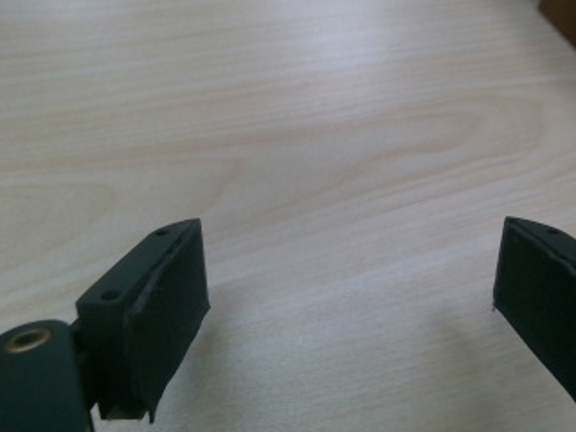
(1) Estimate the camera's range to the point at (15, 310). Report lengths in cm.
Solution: Maybe 11.9 cm.
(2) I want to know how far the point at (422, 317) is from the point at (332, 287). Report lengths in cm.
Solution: ~2.8 cm
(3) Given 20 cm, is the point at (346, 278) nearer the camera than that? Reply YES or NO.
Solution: YES
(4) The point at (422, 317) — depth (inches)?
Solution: It's about 4.5 in away.
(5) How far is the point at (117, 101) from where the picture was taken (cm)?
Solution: It's roughly 16.0 cm from the lens.
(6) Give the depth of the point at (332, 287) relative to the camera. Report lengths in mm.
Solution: 120 mm, roughly.
